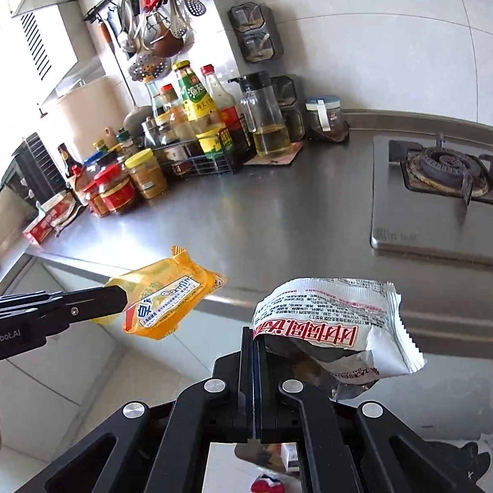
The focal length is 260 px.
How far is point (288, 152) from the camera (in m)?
0.519
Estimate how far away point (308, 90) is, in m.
0.552
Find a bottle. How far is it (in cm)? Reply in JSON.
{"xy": [69, 161], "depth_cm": 59.3}
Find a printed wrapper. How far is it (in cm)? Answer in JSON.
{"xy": [162, 291], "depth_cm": 17.7}
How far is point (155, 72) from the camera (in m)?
0.494
